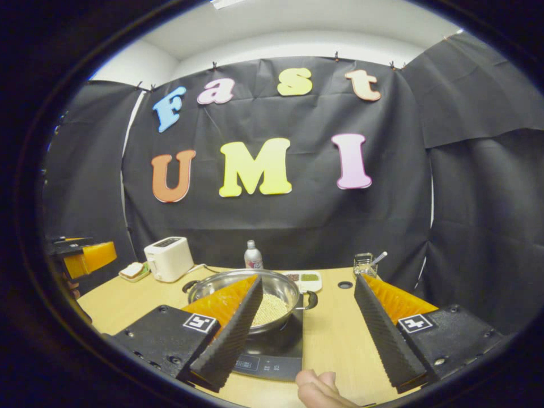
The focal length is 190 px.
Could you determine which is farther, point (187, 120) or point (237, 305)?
point (187, 120)

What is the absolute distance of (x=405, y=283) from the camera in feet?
2.359

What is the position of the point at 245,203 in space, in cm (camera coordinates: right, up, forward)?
(-13.0, 0.5, 88.5)

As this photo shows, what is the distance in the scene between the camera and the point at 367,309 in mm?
95

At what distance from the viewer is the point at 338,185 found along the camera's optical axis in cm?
78.4

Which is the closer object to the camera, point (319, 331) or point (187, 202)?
point (319, 331)

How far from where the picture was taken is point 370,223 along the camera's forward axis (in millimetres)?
760

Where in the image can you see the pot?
[275, 286]

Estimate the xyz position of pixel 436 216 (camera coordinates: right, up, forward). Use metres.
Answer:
(0.789, -0.068, 0.618)

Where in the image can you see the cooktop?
(277, 354)

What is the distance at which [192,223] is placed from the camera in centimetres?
91.4

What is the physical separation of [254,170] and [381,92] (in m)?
0.888

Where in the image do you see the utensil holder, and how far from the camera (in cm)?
[364,264], 53.0 cm

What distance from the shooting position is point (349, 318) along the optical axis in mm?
352

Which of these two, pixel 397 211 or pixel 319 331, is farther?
pixel 397 211

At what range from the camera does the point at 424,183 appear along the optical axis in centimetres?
65.7

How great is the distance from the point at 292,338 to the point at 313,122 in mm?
974

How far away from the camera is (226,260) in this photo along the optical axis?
2.958 ft

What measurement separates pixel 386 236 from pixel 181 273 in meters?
0.977

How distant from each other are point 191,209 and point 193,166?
260mm
